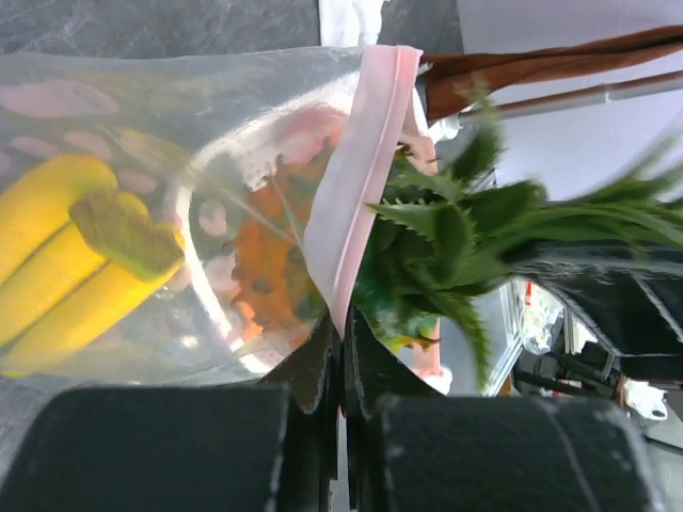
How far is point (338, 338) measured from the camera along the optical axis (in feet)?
0.360

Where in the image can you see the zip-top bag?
(160, 96)

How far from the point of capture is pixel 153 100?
0.367 metres

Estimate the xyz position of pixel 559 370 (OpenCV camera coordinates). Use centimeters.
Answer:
(125.0, 66.6, 244.6)

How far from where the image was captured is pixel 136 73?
0.361m

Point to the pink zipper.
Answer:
[368, 181]

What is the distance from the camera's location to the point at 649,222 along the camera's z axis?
0.372 ft

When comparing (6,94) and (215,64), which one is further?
(215,64)

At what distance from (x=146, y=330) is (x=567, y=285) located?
305 mm

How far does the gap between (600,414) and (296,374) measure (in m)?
0.061

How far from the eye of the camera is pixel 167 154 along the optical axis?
344 mm

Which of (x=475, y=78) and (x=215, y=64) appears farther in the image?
(x=475, y=78)

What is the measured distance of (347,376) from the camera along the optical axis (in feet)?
0.287

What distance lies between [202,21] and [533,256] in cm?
39.6

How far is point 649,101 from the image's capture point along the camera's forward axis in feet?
2.172

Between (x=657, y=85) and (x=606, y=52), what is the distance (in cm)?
11.8

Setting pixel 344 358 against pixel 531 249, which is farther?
pixel 531 249

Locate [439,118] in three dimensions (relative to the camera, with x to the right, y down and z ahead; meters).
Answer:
(0.137, -0.208, 0.626)

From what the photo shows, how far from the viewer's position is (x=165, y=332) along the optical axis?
0.339m
